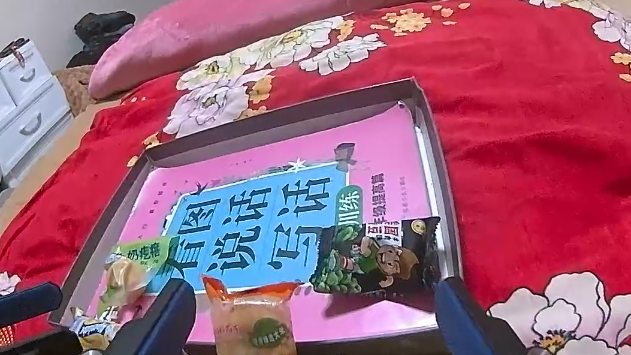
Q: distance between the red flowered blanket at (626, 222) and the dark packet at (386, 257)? about 0.156 m
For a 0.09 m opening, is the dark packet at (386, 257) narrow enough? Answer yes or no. yes
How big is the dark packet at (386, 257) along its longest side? about 0.066 m
